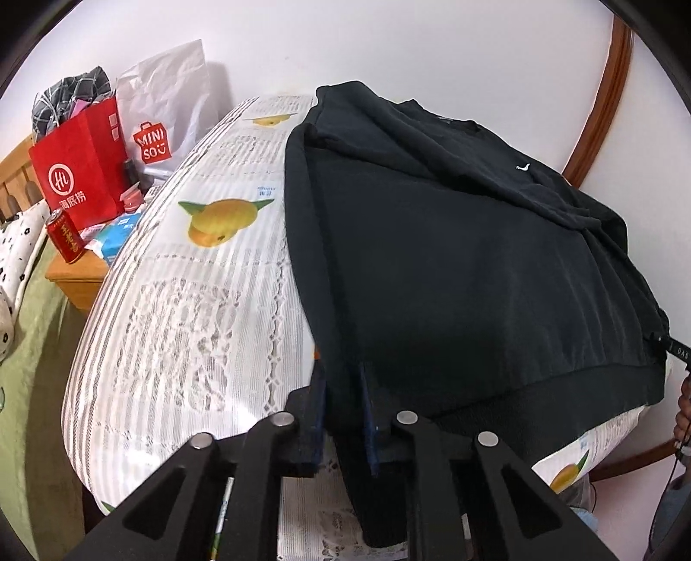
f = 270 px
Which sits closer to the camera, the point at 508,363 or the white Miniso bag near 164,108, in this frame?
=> The point at 508,363.
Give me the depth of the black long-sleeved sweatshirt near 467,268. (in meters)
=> 0.170 m.
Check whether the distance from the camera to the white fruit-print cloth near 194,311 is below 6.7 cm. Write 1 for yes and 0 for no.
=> 0
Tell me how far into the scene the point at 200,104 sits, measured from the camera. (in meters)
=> 0.376 m.
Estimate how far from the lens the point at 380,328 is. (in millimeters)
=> 133 mm.
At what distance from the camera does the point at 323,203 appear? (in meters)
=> 0.190 m.
